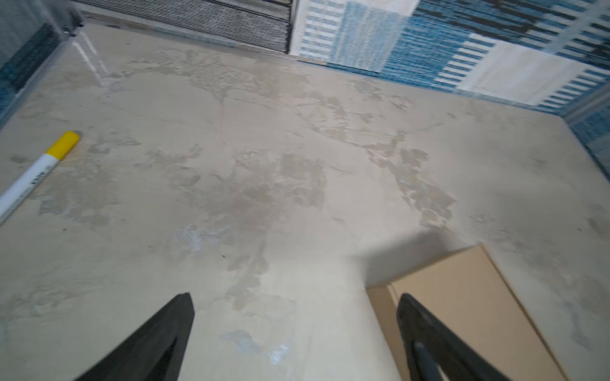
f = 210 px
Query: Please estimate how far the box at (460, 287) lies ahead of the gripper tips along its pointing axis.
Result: roughly 10.7 centimetres
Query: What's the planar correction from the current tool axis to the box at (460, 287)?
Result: 19.3 centimetres to the right and 12.3 centimetres down
